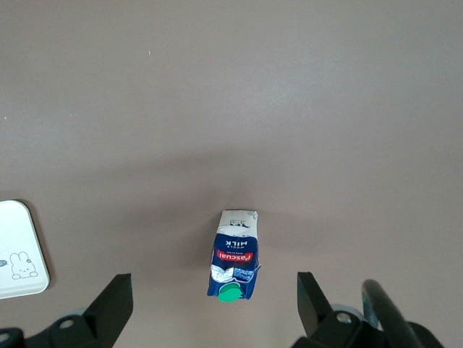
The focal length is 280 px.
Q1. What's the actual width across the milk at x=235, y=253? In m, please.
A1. Around 0.073 meters, I'd say.

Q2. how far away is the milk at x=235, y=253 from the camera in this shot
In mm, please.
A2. Close to 444 millimeters.

